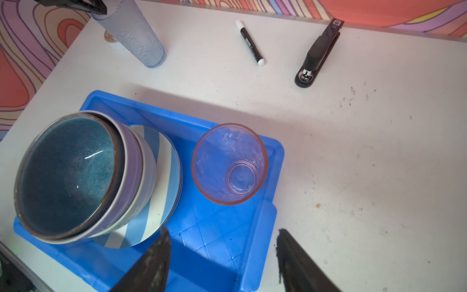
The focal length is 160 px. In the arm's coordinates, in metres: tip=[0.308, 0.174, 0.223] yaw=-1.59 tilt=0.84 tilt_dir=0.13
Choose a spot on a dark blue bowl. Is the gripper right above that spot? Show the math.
Dark blue bowl: pixel (70, 171)
Going straight down, the gripper lands at: (242, 220)
Offset right in the picture ≈ -0.252 m
Offset up in the picture ≈ 0.068 m
Picture right, in the arm's axes = (cos(yaw), sin(yaw)) = (cos(-1.59), sin(-1.59)) = (-0.019, -1.000)
Picture up, in the arm's axes = (-sin(yaw), cos(yaw)) = (1.000, -0.019)
Move = offset right × picture right + offset up × picture up = -0.252 × (-0.019, -1.000) + 0.068 × (1.000, -0.019) = (0.073, 0.251) m
New position = tip + move = (0.308, 0.174) + (0.073, 0.251) = (0.381, 0.425) m
Distance to move = √(0.073² + 0.251²) = 0.261 m
Lined up (within 0.02 m)? 0.261 ≥ 0.02, so no
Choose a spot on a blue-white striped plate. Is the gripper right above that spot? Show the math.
Blue-white striped plate: pixel (156, 212)
Going straight down, the gripper lands at: (242, 220)
Offset right in the picture ≈ -0.141 m
Offset up in the picture ≈ 0.013 m
Picture right, in the arm's axes = (cos(yaw), sin(yaw)) = (cos(-1.59), sin(-1.59)) = (-0.019, -1.000)
Picture up, in the arm's axes = (-sin(yaw), cos(yaw)) = (1.000, -0.019)
Move = offset right × picture right + offset up × picture up = -0.141 × (-0.019, -1.000) + 0.013 × (1.000, -0.019) = (0.016, 0.141) m
New position = tip + move = (0.308, 0.174) + (0.016, 0.141) = (0.324, 0.315) m
Distance to move = √(0.016² + 0.141²) = 0.142 m
Lined up (within 0.02 m)? 0.142 ≥ 0.02, so no
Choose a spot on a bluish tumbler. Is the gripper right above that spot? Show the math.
Bluish tumbler: pixel (124, 21)
Going straight down, the gripper lands at: (242, 220)
Offset right in the picture ≈ -0.213 m
Offset up in the picture ≈ 0.349 m
Picture right, in the arm's axes = (cos(yaw), sin(yaw)) = (cos(-1.59), sin(-1.59)) = (-0.019, -1.000)
Picture up, in the arm's axes = (-sin(yaw), cos(yaw)) = (1.000, -0.019)
Move = offset right × picture right + offset up × picture up = -0.213 × (-0.019, -1.000) + 0.349 × (1.000, -0.019) = (0.353, 0.206) m
New position = tip + move = (0.308, 0.174) + (0.353, 0.206) = (0.661, 0.380) m
Distance to move = √(0.353² + 0.206²) = 0.409 m
Lined up (within 0.02 m)? 0.409 ≥ 0.02, so no
